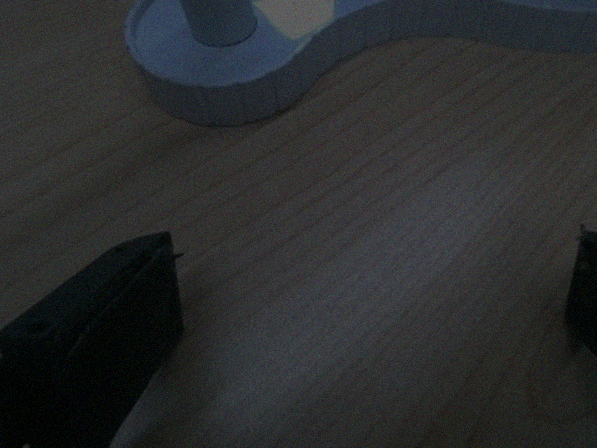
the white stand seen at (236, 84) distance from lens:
111 millimetres
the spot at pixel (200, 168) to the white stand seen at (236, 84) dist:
25 millimetres
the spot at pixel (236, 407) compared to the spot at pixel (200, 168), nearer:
The spot at pixel (236, 407)
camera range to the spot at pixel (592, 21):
122 millimetres
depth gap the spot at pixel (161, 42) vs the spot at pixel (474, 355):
34 millimetres
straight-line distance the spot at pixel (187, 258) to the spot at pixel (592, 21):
144 millimetres
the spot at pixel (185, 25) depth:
126 millimetres
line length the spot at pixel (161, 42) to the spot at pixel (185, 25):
10 millimetres
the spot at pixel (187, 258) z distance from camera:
104 millimetres
